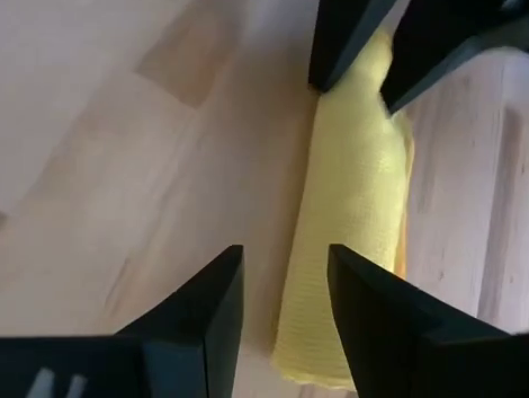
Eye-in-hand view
**What direction, left or right, puts the gripper in line with the yellow towel at (360, 147)?
[a] right
[b] left**
a

**In the camera on the hand, the yellow towel at (360, 147) is how much up or down from the gripper center line?
[a] down 2 centimetres
[b] up 2 centimetres**
b

**how far ahead along the gripper direction is the yellow towel at (360, 147)
[a] 6 centimetres
[b] 3 centimetres**
a

